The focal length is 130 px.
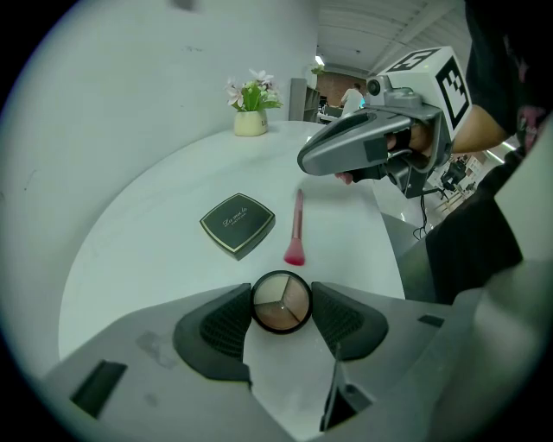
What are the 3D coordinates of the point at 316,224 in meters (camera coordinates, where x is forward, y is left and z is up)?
(0.161, -0.049, -0.004)

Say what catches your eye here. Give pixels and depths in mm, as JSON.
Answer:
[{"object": "black square compact", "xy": [238, 224], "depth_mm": 132}, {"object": "pink brush", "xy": [295, 228], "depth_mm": 154}, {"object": "round eyeshadow compact", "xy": [281, 302], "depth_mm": 92}]

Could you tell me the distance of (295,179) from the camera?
222 millimetres

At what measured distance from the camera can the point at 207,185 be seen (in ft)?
0.679

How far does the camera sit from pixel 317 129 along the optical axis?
1.613ft

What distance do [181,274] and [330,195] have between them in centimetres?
22.6

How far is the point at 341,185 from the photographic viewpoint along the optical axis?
0.219 metres

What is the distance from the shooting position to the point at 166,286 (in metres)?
0.103

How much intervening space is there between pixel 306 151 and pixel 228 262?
0.132 metres

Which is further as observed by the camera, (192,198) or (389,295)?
(192,198)

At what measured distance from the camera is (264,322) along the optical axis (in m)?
0.080

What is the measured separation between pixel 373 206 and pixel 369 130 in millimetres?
150

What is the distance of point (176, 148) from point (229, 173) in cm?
27.2

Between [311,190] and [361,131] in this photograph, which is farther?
[311,190]

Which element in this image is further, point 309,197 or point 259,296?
point 309,197

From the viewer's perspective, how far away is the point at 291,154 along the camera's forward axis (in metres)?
0.288

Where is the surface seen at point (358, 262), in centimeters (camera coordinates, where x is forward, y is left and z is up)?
(12.9, -8.9, -4.7)

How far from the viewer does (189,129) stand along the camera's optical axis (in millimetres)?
323
